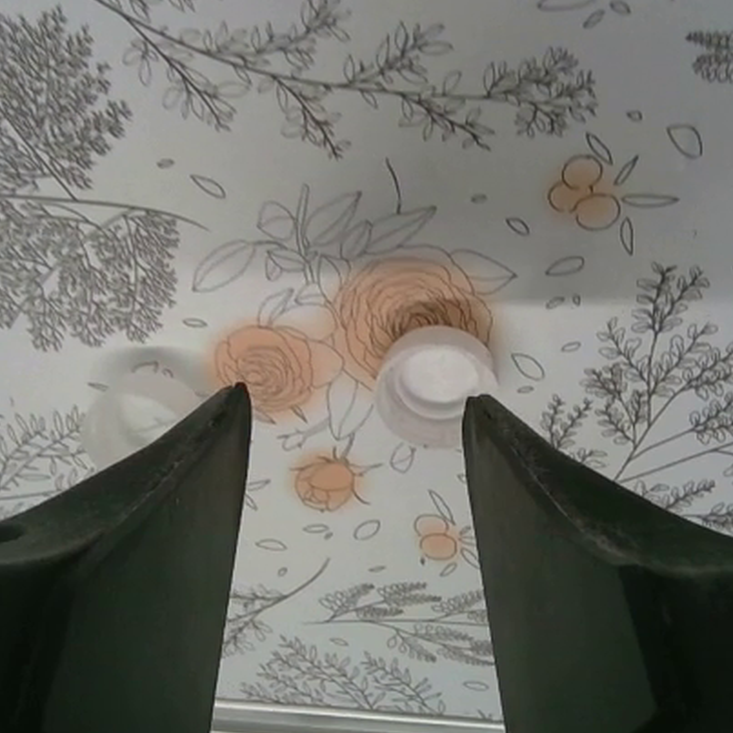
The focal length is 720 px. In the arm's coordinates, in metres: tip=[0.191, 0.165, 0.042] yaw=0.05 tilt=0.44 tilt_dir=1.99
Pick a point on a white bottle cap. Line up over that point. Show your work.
White bottle cap: at (439, 366)
Going straight down, the gripper lands at: (380, 330)
Gap right in the image ≈ 0.016 m
Gap up in the image ≈ -0.004 m
Image right, in the arm's axes = (cos(yaw), sin(yaw)) = (cos(0.05), sin(0.05)) = (0.999, 0.050)
Image up, in the arm's axes = (-sin(yaw), cos(yaw)) = (-0.050, 0.999)
Move = gap right × image right + gap up × image up = 0.016 × (0.999, 0.050) + (-0.004) × (-0.050, 0.999) = (0.016, -0.003) m
New position = tip + move = (0.191, 0.165) + (0.016, -0.003) = (0.207, 0.162) m
Length of the move = √(0.016² + (-0.003)²) = 0.016 m
Lined up before the move (within 0.02 m)? 0.016 < 0.02, so yes
